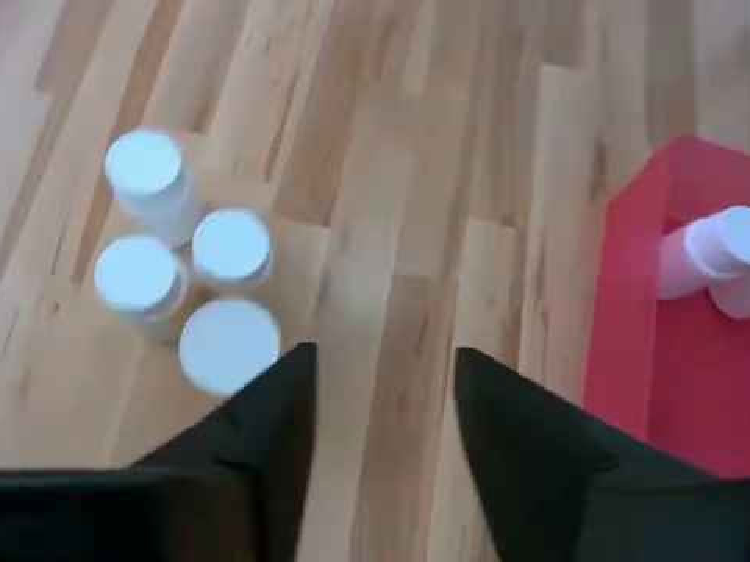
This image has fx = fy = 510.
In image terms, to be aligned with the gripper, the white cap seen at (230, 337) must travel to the right.
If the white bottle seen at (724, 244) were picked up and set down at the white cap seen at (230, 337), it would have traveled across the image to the left.
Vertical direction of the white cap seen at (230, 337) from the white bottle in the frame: down
